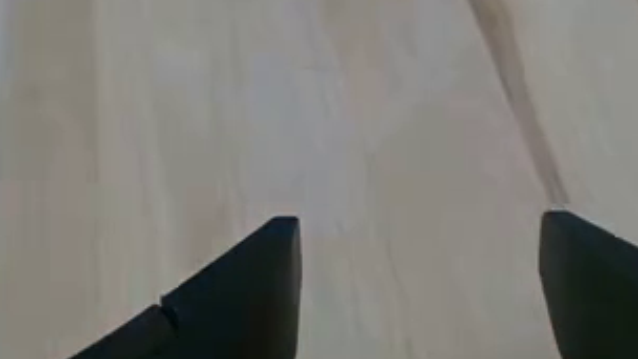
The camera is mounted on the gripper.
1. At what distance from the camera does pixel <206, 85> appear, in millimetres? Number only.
239
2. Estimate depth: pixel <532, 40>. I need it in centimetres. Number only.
20
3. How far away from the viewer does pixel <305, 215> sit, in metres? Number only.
0.21
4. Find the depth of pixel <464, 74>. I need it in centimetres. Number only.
21
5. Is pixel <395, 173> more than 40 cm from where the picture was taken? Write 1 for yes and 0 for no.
0
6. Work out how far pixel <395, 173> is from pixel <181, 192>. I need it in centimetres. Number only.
7
